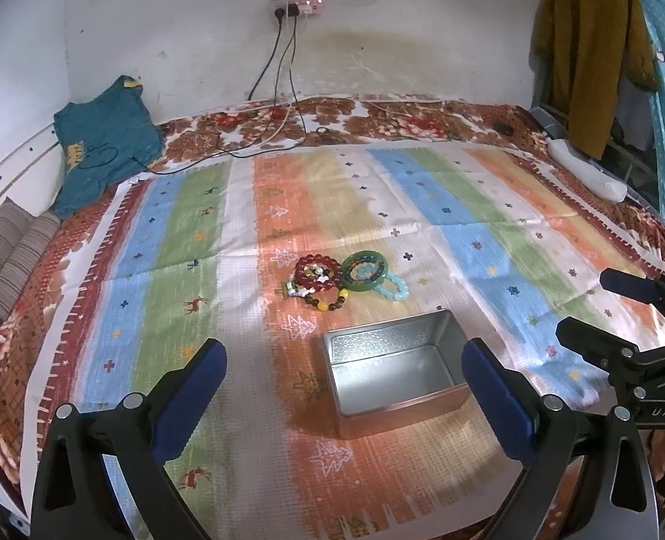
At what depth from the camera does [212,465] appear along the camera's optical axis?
21.7cm

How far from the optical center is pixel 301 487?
8.11 inches

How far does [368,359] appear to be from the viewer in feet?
1.037

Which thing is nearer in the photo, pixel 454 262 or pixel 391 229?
pixel 454 262

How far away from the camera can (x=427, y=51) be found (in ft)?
2.861

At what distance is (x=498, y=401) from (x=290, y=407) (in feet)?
0.781

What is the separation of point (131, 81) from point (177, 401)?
1.224 meters

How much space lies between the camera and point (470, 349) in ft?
0.333

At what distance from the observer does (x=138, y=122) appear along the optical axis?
750 millimetres

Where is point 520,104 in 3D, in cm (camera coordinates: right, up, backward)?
(92.9, 82.3, -103.7)

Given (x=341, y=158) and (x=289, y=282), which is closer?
(x=289, y=282)

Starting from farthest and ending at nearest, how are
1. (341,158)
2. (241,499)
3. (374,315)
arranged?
(341,158), (374,315), (241,499)

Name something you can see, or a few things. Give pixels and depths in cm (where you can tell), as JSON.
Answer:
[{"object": "light blue bead bracelet", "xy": [393, 286]}, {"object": "green bangle", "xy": [365, 270]}, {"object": "empty silver tin box", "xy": [393, 368], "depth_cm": 30.9}, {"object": "striped cloth", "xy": [480, 243], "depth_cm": 47.1}, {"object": "teal shirt", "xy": [99, 149]}]

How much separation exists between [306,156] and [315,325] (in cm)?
51.2

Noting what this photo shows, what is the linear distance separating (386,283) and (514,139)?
97.4 centimetres

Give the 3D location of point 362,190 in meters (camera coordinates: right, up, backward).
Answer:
(0.064, 0.169, -0.593)

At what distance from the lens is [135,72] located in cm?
71.7

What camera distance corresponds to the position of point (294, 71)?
0.883 metres
